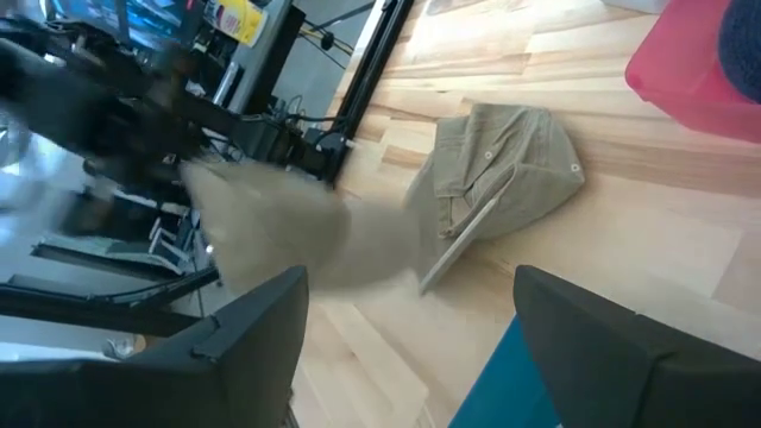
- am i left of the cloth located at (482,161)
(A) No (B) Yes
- B
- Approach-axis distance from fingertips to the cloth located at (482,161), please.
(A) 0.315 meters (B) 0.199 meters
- A
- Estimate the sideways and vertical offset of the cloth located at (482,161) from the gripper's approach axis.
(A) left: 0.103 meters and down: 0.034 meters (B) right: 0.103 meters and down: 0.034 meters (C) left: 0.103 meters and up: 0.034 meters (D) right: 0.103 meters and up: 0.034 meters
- B
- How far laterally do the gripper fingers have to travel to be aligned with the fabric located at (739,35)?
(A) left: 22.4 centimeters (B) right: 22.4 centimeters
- B
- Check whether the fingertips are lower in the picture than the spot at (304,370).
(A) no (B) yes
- A
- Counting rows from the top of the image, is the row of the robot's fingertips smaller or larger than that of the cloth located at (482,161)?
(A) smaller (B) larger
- B
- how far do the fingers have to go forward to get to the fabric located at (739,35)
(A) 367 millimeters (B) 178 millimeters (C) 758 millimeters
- B
